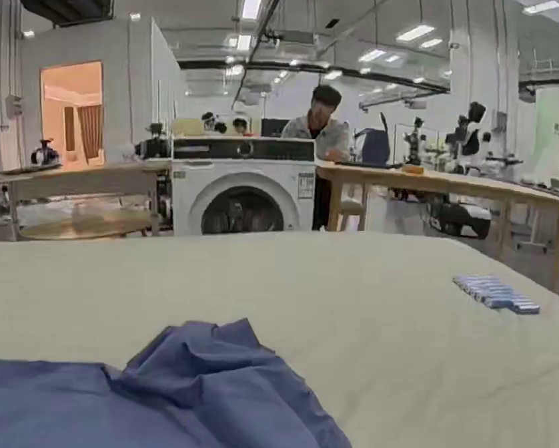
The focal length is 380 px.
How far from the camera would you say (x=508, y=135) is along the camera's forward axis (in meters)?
5.92

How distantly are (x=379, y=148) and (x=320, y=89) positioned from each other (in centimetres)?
67.9

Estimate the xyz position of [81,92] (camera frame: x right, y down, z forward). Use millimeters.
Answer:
(-3356, -2496, 5943)

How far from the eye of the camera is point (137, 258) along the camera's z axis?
809 mm

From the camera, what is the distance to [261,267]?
77.5 centimetres

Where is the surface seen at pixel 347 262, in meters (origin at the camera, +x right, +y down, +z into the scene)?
(0.152, 0.081, 0.842)

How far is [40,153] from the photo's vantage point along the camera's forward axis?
3163mm

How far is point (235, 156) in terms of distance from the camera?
1513 mm

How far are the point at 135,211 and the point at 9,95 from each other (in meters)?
5.04

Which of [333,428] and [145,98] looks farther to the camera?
[145,98]

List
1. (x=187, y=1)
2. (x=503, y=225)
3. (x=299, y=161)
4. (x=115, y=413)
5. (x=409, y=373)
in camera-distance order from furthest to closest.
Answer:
1. (x=187, y=1)
2. (x=503, y=225)
3. (x=299, y=161)
4. (x=409, y=373)
5. (x=115, y=413)

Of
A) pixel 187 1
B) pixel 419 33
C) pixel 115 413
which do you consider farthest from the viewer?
pixel 187 1

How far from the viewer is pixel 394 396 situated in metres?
0.38

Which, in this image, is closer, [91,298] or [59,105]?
[91,298]

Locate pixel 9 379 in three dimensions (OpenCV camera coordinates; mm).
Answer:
(-306, 167, 328)

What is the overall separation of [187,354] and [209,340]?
0.115ft

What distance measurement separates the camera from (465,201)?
4.36 m

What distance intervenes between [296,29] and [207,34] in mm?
2134

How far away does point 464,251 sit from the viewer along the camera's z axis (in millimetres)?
1049

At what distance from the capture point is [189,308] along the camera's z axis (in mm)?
560

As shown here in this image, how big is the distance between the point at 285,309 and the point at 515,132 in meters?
6.83

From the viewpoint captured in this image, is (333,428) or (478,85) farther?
(478,85)

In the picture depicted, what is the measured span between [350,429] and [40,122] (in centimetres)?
691.6
